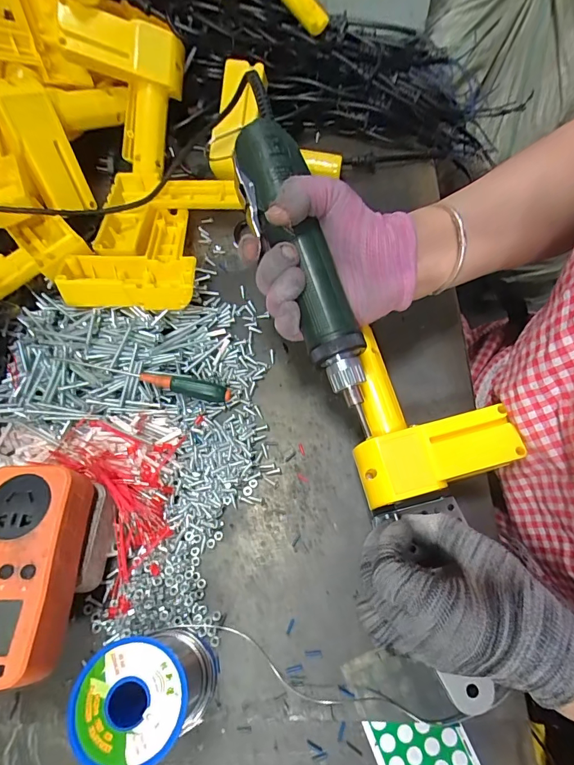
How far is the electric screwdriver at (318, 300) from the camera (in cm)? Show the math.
Edge pixels: (261, 117), (366, 435)
Physical size across the line of sight ≈ 24.9 cm
Size in the image = √((366 − 261)² + (435 − 117)²) = 335 px
Focal length ≈ 400 px
Distance from the camera = focal length × physical size ÷ size in the image = 400 × 24.9 ÷ 335 = 29.7 cm
